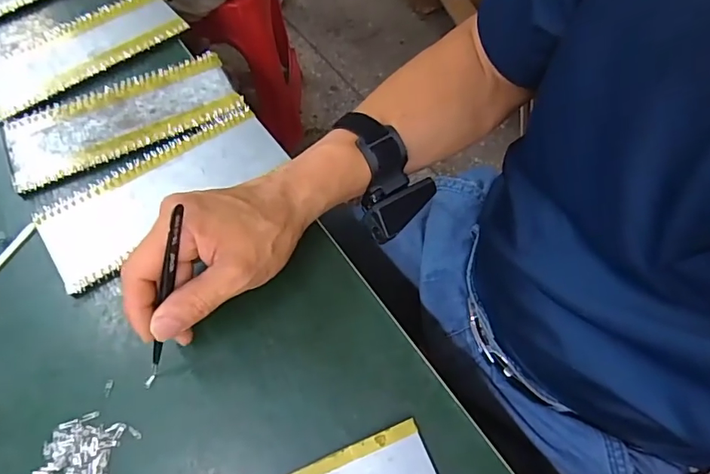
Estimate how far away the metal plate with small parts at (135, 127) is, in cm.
42.6
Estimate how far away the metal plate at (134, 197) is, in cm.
39.5
